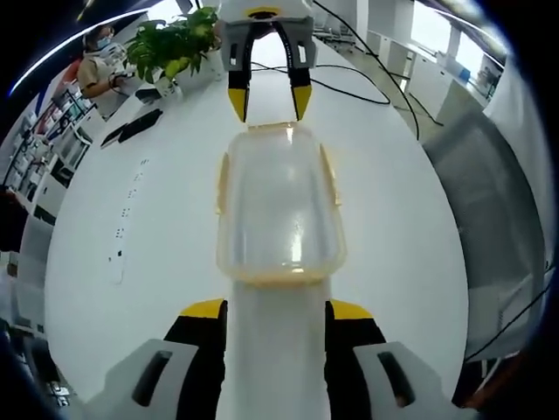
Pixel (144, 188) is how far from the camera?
From the viewpoint of this photo, pixel (144, 188) is 11.4 in away.
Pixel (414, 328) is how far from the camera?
From the viewpoint of this photo, pixel (414, 328) is 6.1 in away.
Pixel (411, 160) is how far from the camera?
From the viewpoint of this photo, pixel (411, 160) is 10.4 in away.
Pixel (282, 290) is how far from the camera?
From the viewpoint of this photo, pixel (282, 290) is 7.8 in away.
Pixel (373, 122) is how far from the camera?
From the viewpoint of this photo, pixel (373, 122) is 12.3 in away.
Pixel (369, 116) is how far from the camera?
From the viewpoint of this photo, pixel (369, 116) is 12.7 in away.
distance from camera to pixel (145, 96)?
From the viewpoint of this photo, pixel (145, 96) is 17.5 in away.
